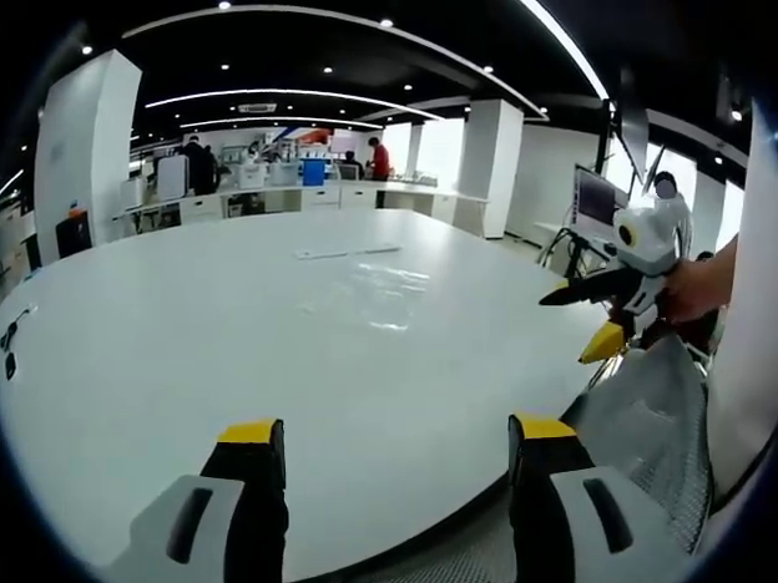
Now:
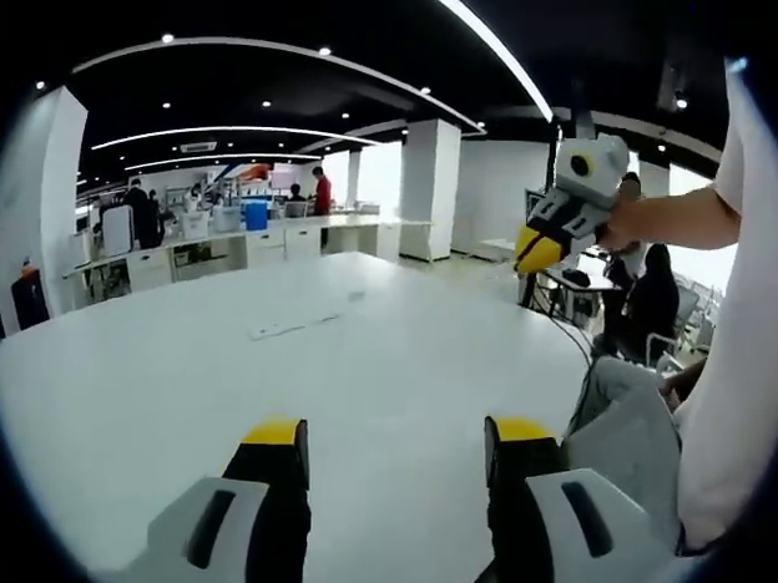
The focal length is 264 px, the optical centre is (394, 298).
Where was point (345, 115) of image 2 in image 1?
[408, 87]
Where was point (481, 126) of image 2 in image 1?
[544, 112]
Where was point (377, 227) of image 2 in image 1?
[432, 197]
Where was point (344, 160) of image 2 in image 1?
[406, 131]
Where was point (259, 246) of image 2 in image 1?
[314, 201]
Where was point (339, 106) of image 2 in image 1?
[402, 78]
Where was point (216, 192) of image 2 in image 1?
[274, 152]
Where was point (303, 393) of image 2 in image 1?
[335, 301]
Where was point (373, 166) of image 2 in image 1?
[434, 140]
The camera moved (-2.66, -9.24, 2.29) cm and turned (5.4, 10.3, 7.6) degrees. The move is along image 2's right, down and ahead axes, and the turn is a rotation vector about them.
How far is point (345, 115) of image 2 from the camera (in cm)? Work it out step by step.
Match in image 1: (408, 87)
Lens distortion: too large to triangulate
Depth ≈ 418.0 cm
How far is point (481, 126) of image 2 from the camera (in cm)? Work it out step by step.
Match in image 1: (544, 112)
Lens distortion: too large to triangulate
Depth ≈ 377.9 cm
